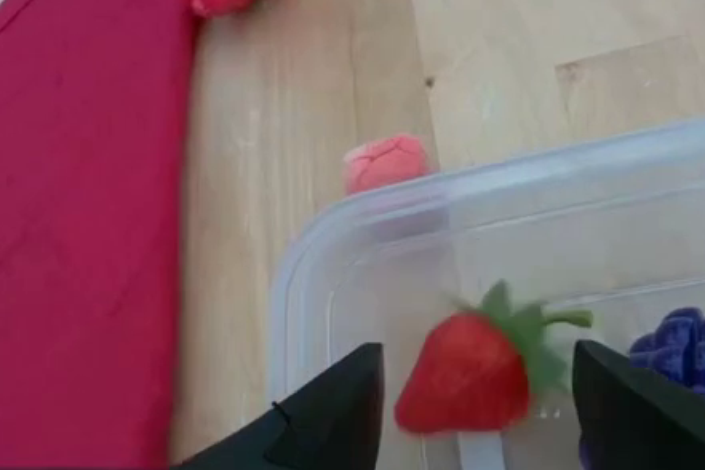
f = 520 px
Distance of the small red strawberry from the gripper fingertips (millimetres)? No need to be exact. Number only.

21

